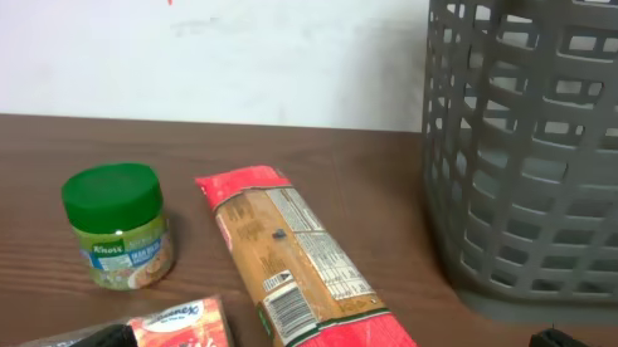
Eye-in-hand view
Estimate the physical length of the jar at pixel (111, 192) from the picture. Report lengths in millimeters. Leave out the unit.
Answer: 100
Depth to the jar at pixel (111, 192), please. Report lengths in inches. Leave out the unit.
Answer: 11.5
